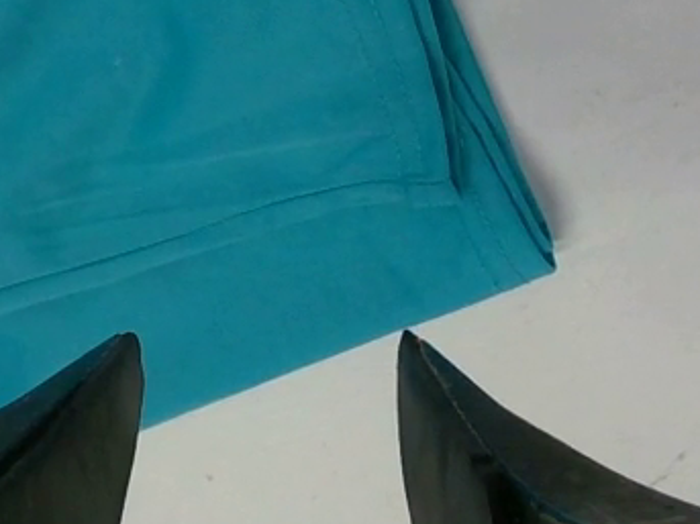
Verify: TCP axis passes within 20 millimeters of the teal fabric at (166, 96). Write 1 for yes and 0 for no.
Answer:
0
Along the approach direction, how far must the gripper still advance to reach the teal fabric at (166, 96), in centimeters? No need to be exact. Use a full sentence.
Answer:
Moving straight along its axis, the tool tip reaches the level of the teal fabric at (166, 96) after 12 centimeters.
